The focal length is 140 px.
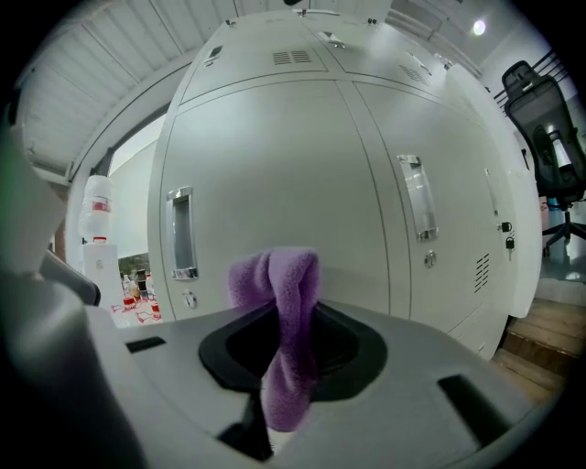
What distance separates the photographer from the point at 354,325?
0.201 feet

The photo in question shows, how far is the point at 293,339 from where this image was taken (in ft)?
0.291

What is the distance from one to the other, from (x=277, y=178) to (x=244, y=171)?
38 millimetres

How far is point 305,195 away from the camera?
0.134 meters

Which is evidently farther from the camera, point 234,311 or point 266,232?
point 266,232

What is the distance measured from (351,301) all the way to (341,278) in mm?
28

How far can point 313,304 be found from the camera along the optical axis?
3.63 inches

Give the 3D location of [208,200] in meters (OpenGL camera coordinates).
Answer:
(-0.095, 0.034, -0.135)

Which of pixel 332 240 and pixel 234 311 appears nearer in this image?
pixel 234 311

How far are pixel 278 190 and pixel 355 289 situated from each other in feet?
0.418

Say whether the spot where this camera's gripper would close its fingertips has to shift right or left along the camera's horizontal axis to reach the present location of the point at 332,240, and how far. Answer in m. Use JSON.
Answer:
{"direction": "right", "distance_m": 0.044}

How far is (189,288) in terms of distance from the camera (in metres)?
0.129

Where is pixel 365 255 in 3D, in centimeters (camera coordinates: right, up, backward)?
(7.2, -2.4, -13.1)

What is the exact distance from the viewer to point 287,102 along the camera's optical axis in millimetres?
142

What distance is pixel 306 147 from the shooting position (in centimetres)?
13.8

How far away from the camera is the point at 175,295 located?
0.129 meters

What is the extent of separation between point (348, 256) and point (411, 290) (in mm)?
96

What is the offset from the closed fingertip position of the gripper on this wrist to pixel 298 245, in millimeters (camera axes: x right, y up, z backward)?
(10, 39, -25)

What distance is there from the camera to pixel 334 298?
12.9 cm

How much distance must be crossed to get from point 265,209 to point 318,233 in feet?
0.184

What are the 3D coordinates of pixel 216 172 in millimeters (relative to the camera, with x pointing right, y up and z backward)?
(-88, 66, -137)

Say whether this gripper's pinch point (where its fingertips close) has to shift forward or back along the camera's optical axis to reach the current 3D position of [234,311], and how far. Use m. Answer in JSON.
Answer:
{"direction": "back", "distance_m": 0.029}

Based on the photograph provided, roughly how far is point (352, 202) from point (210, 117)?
21.9 centimetres

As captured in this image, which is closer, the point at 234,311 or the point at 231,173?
the point at 234,311

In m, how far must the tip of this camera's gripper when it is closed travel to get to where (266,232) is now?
0.062
